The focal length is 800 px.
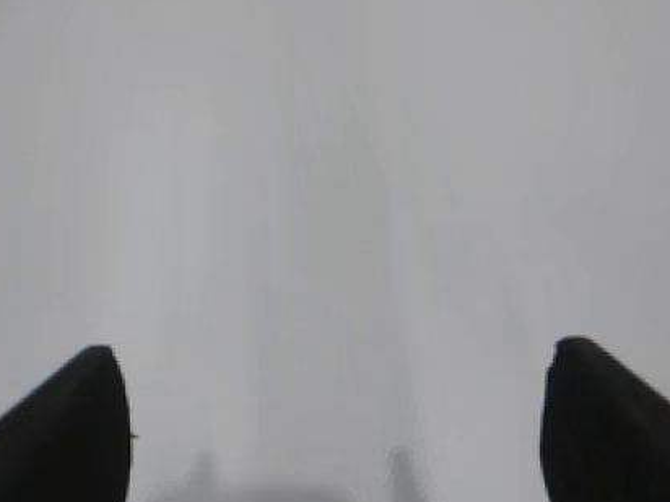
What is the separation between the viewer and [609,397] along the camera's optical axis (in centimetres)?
9.8

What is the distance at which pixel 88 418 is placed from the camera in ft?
0.335

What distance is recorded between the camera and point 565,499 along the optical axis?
0.370 feet

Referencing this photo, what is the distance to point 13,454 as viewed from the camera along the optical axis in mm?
88

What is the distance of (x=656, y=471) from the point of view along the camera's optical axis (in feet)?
0.281

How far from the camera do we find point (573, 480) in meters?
0.110

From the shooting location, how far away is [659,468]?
0.280ft

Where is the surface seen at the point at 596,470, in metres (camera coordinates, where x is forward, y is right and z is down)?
(0.101, 0.033, 0.028)

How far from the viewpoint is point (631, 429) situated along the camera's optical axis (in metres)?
0.092

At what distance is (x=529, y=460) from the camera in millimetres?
320
